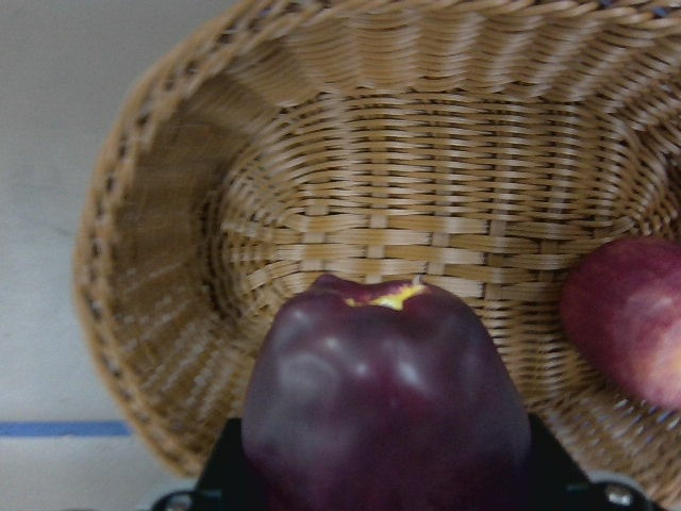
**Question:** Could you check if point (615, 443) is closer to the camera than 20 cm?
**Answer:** no

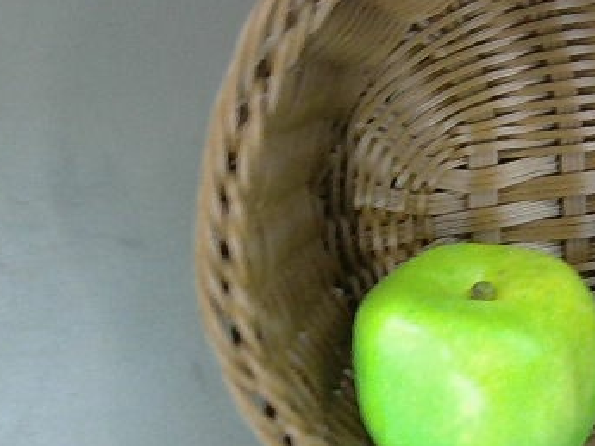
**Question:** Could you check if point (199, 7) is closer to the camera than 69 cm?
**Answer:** yes

